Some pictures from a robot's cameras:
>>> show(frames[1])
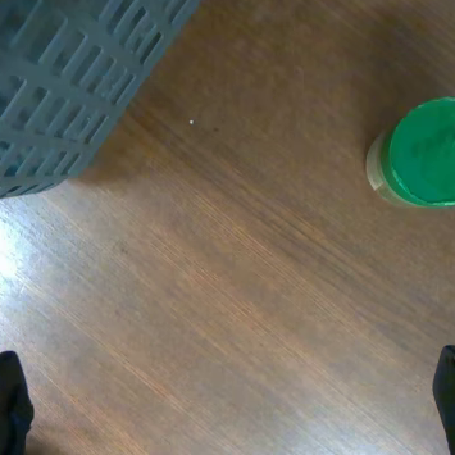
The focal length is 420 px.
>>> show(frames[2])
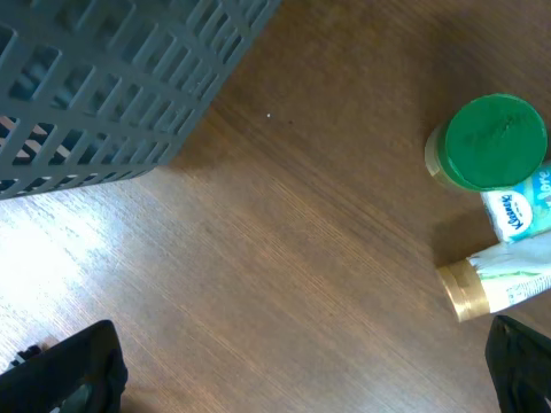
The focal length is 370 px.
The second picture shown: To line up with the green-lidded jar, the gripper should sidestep right.
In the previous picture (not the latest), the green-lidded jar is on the right.
